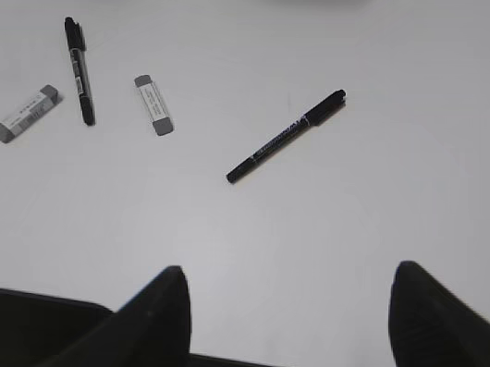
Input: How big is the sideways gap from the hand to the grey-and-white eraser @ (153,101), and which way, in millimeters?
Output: It comes to 120 mm left.
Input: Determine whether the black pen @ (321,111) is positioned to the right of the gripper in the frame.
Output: yes
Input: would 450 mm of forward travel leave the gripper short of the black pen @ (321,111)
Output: no
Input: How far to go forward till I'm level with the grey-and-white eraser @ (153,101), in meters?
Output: 0.315 m more.
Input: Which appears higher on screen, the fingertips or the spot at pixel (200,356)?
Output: In the image, the fingertips appear higher than the spot at pixel (200,356).
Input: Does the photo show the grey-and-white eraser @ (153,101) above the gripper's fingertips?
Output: Yes.
